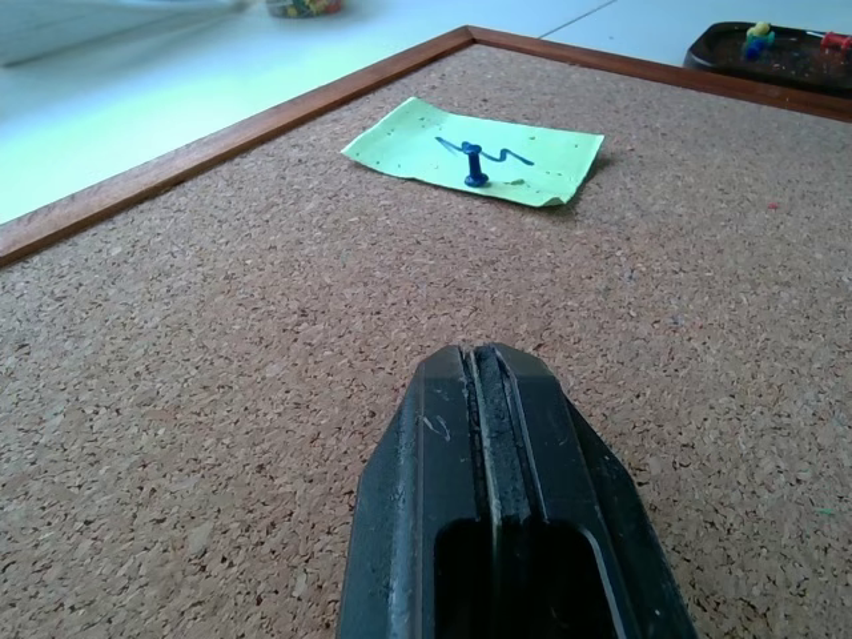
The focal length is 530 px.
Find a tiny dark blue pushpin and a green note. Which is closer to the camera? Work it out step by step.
Tiny dark blue pushpin: pixel (477, 179), depth ≈ 17.8 cm
Green note: pixel (401, 147), depth ≈ 19.8 cm
Comparison: 17.8 < 19.8
Answer: tiny dark blue pushpin
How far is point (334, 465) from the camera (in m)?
0.103
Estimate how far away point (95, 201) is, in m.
0.169
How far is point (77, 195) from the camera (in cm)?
17.2
